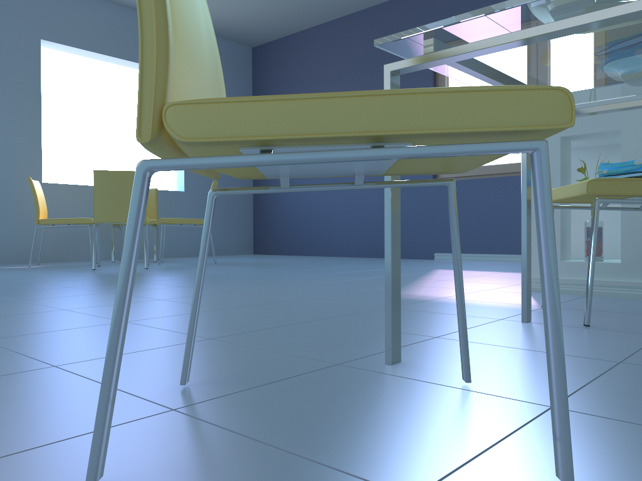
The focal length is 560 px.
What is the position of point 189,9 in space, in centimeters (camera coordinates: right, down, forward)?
(-18, -31, 74)

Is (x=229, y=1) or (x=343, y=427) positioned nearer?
(x=343, y=427)

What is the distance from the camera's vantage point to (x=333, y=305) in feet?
6.14

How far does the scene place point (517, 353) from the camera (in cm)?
112

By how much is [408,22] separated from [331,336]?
460 cm

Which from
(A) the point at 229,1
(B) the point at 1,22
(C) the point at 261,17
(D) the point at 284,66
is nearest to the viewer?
(B) the point at 1,22

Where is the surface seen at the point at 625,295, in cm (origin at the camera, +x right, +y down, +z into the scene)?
(111, 20, 203)

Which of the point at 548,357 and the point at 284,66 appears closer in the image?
the point at 548,357

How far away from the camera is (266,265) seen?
428 centimetres

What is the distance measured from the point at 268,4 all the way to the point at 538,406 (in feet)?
17.7

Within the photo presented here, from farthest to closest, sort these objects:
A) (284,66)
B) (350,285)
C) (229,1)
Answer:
(284,66)
(229,1)
(350,285)

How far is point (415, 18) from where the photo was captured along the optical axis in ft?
17.0

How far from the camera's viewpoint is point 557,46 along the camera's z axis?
1004 mm

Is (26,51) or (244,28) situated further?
(244,28)

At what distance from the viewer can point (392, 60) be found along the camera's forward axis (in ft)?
17.6

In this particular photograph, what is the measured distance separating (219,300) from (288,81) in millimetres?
4738

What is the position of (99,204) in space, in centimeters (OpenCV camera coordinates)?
(-156, -25, 392)

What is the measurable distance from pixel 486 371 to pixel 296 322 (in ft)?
2.15

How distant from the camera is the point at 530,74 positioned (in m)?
1.18

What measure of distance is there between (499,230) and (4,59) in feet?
14.5

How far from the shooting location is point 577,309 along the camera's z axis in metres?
1.76

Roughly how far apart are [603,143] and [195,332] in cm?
212

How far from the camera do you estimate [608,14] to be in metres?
0.77
